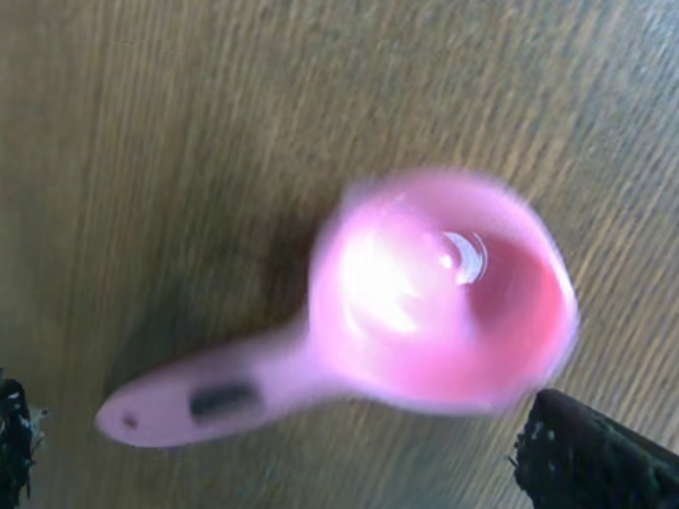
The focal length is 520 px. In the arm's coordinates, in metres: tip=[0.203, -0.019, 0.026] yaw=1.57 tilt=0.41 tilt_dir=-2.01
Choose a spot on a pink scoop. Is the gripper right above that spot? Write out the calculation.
Pink scoop: at (433, 332)
Spot straight below the gripper: (333, 333)
Gap right in the picture ≈ 0.024 m
Gap up in the picture ≈ 0.006 m
Picture right, in the arm's axes = (cos(yaw), sin(yaw)) = (cos(1.57), sin(1.57)) = (0.001, 1.000)
Picture up, in the arm's axes = (-sin(yaw), cos(yaw)) = (-1.000, 0.001)
Move = gap right * picture right + gap up * picture up = 0.024 * (0.001, 1.000) + 0.006 * (-1.000, 0.001) = (-0.006, 0.024) m
Goal = tip + move = (0.203, -0.019) + (-0.006, 0.024) = (0.197, 0.005) m
Distance to move = sqrt((-0.006)^2 + 0.024^2) = 0.025 m
Lined up (within 0.02 m)? 0.025 >= 0.02, so no
